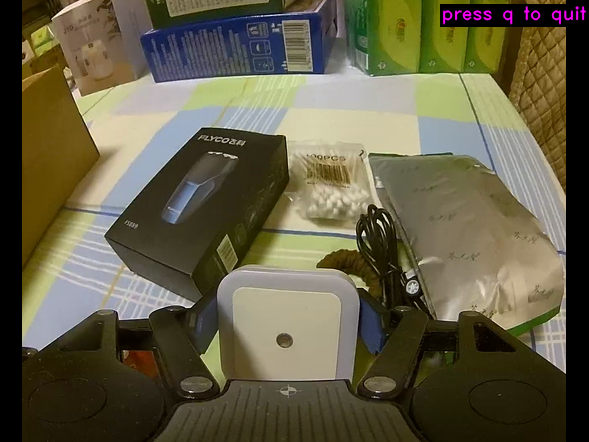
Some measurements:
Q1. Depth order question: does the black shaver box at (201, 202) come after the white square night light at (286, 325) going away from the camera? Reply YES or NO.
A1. YES.

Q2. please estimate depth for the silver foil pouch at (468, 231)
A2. 14.6 cm.

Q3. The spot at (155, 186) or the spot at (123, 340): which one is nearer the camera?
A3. The spot at (123, 340).

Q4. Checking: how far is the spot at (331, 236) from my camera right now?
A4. 22.1 cm.

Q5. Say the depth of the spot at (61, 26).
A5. 35.6 cm.

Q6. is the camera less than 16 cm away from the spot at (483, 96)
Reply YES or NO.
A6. NO.

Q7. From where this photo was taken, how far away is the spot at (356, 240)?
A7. 21.6 cm.

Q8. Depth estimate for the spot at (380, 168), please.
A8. 23.7 cm.

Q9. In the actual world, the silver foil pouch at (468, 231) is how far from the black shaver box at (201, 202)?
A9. 15.8 cm.

